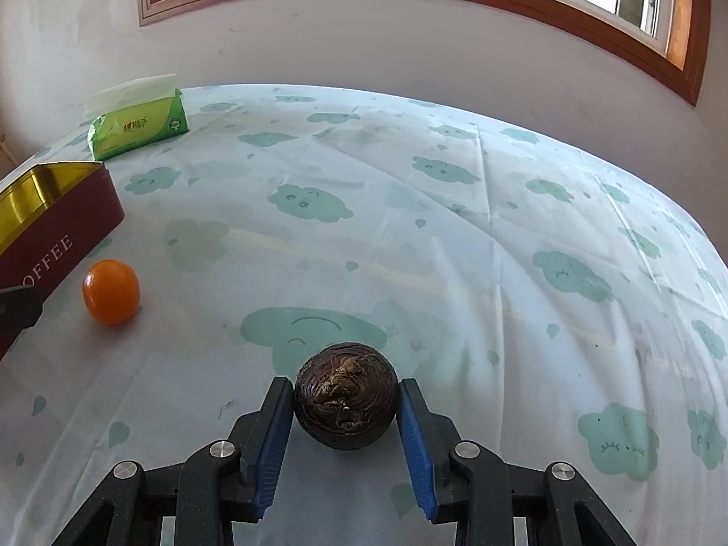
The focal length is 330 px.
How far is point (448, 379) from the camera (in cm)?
14.3
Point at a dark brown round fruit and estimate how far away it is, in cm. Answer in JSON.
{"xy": [345, 394], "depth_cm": 10.7}
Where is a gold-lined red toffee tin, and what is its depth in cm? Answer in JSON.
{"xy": [89, 206], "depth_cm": 18.6}
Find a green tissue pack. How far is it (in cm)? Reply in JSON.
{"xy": [140, 122], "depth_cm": 30.9}
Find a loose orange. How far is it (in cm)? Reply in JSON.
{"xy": [111, 291], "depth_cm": 14.0}
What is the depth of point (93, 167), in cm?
19.7
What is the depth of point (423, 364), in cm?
14.8
